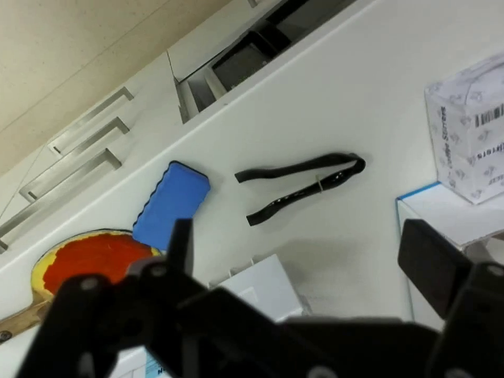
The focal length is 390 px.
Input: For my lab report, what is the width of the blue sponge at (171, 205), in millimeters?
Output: Something like 54 mm.
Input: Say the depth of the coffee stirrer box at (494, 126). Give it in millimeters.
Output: It's about 420 mm away.
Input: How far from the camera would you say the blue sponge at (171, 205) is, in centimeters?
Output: Depth: 44.6 cm.
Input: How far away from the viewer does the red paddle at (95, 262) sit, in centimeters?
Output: 48.1 cm, roughly.
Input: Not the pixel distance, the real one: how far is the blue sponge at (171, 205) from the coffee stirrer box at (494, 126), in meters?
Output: About 0.366 m apart.
